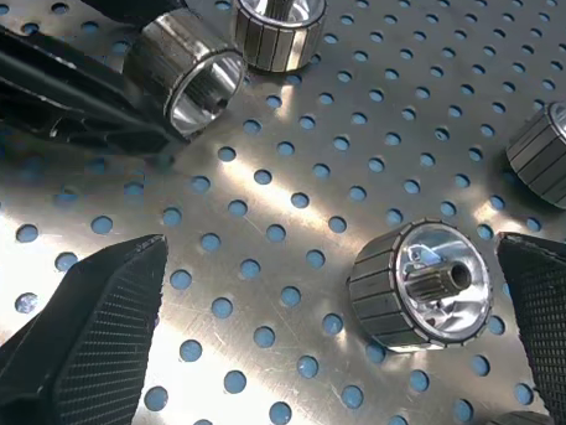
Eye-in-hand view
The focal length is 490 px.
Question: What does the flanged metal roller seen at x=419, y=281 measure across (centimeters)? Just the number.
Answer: 4.0

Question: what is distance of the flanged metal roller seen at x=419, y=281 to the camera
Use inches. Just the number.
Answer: 5.3

